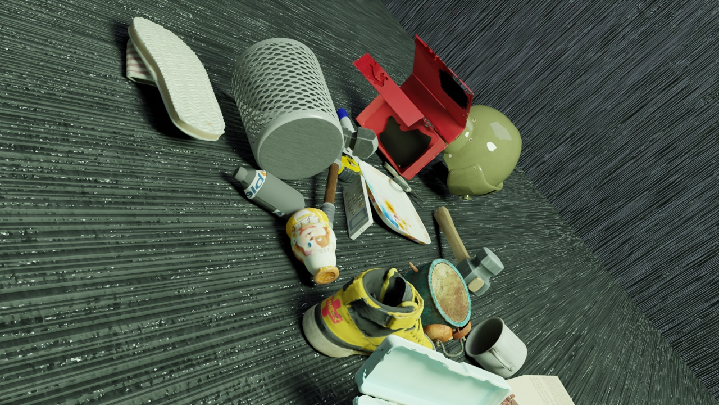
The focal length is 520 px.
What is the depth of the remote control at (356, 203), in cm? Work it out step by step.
Edges: (361, 174), (352, 239)
True span parallel to the image plane: about 11.6 cm
Span in pixels = sqrt((361 - 352)^2 + (239 - 174)^2) = 66 px
Distance from the camera = focal length * true span / span in pixels = 520 * 11.6 / 66 = 91.4 cm
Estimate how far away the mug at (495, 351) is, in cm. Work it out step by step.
Edges: (473, 328), (520, 368)
True span parallel to the image plane: about 10.5 cm
Span in pixels = sqrt((520 - 473)^2 + (368 - 328)^2) = 62 px
Distance from the camera = focal length * true span / span in pixels = 520 * 10.5 / 62 = 88.1 cm
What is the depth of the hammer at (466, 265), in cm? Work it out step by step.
Edges: (434, 213), (496, 275)
True span parallel to the image plane: about 18.8 cm
Span in pixels = sqrt((496 - 434)^2 + (275 - 213)^2) = 88 px
Distance from the camera = focal length * true span / span in pixels = 520 * 18.8 / 88 = 111.1 cm
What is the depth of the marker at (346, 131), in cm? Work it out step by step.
Edges: (343, 108), (352, 150)
True span parallel to the image plane: about 10.0 cm
Span in pixels = sqrt((352 - 343)^2 + (150 - 108)^2) = 43 px
Distance from the camera = focal length * true span / span in pixels = 520 * 10.0 / 43 = 120.9 cm
